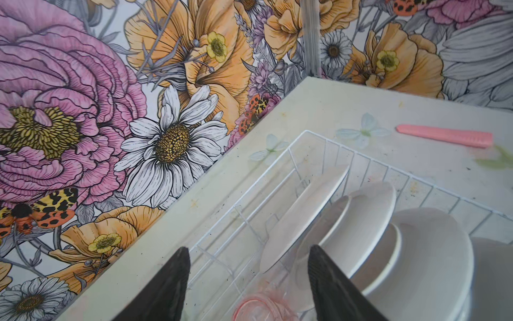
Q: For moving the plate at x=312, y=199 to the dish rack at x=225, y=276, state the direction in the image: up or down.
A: down
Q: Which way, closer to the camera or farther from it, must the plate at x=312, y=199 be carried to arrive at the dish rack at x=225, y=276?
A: farther
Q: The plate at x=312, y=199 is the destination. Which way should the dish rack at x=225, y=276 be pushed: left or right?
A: right
